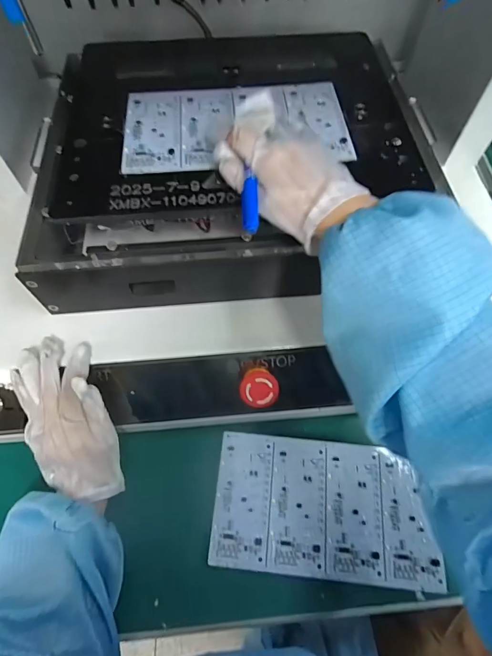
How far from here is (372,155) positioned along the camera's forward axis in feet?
1.171

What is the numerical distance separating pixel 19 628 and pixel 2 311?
1.058 ft

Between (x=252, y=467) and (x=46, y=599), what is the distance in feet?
0.686

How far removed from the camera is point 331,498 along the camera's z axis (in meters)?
0.383

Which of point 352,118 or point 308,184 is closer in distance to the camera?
point 308,184

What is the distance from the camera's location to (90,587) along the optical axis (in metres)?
0.327

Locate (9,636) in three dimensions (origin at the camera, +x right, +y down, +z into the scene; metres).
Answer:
(-0.184, 0.241, 0.292)

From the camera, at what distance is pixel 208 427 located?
1.466 feet

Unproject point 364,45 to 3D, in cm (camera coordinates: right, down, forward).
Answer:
(14.0, -33.4, 44.3)

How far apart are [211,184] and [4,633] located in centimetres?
40.5

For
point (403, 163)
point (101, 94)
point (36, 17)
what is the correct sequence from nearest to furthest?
point (403, 163) → point (101, 94) → point (36, 17)

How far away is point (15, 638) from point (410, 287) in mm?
394

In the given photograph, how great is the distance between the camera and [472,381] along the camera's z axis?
0.756 ft

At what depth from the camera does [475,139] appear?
0.448 meters

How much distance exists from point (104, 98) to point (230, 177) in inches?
8.01

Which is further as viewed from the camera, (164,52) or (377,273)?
(164,52)

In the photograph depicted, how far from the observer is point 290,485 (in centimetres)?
38.8

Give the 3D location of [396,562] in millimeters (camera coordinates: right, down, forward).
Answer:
(145, 225, 359)

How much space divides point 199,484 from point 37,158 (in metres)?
0.401

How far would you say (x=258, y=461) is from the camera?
1.307ft

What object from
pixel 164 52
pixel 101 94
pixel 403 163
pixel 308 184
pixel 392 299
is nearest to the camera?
pixel 392 299

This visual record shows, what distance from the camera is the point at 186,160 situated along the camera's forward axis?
1.177ft

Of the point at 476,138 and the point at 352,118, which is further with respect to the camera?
the point at 476,138
